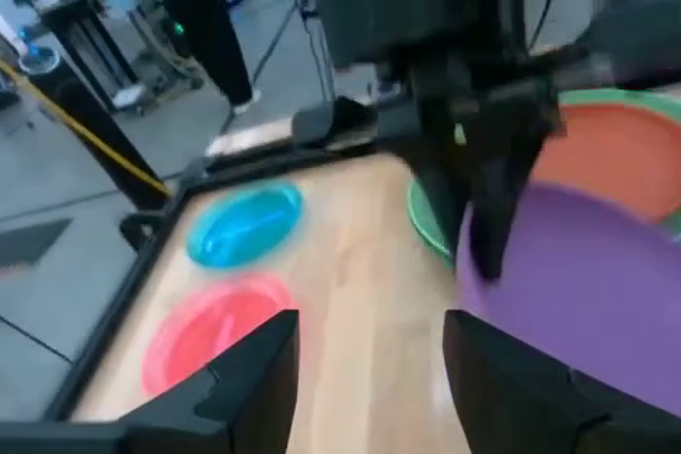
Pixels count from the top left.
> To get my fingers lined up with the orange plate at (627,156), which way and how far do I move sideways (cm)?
Right 23.5 centimeters.
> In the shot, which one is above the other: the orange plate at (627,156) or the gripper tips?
The orange plate at (627,156).
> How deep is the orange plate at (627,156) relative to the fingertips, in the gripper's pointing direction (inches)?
11.5 inches.
